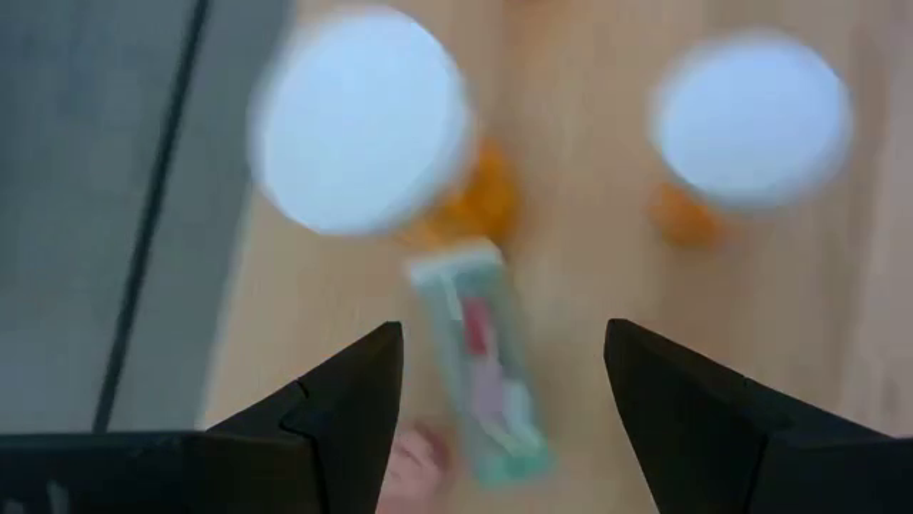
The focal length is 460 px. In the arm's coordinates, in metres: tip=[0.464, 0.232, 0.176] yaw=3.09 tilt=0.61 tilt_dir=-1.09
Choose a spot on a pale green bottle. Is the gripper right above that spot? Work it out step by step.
Pale green bottle: pixel (480, 363)
Where the gripper would land: (527, 341)
Error right in the image: about -0.015 m
Error up in the image: about -0.007 m
Image right, in the arm's axes = (cos(yaw), sin(yaw)) = (cos(3.09), sin(3.09)) = (-0.999, 0.052)
Image up, in the arm's axes = (-sin(yaw), cos(yaw)) = (-0.052, -0.999)
Move = error right * image right + error up * image up = -0.015 * (-0.999, 0.052) + (-0.007) * (-0.052, -0.999) = (0.015, 0.006) m
New position = tip + move = (0.464, 0.232) + (0.015, 0.006) = (0.479, 0.238) m
Length of the move = sqrt(0.015^2 + 0.006^2) = 0.016 m
Lined up (within 0.02 m)? 0.016 < 0.02, so yes
